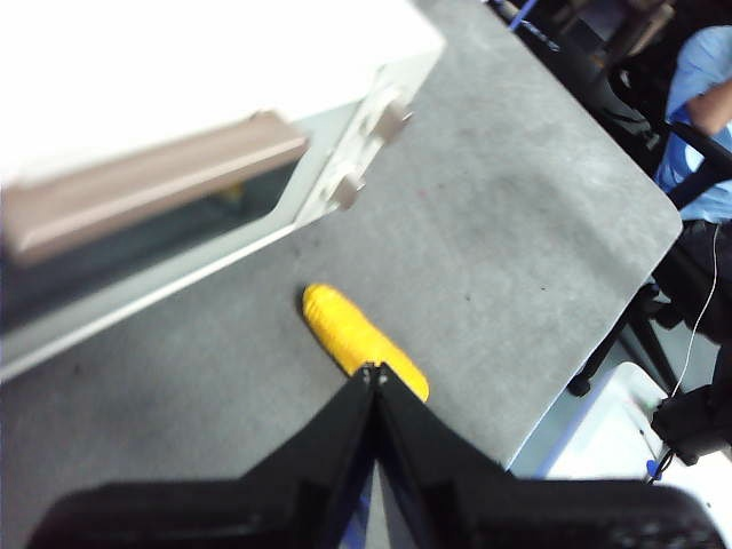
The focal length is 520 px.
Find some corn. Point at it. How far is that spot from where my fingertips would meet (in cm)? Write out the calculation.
Where the fingertips would meet: at (378, 399), depth ≈ 12.3 cm
Corn: at (355, 342), depth ≈ 40.5 cm
Ahead = object depth − fingertip depth = 40.5 − 12.3 = 28.2 cm
Right of the fingertips ≈ -1.6 cm
Down from the fingertips ≈ 2.3 cm
Total distance = √(ahead² + right² + down²) = √(28.2² + (-1.6)² + 2.3²) = 28.3 cm
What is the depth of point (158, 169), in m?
0.211
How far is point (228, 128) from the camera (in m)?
0.241
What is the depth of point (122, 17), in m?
0.227
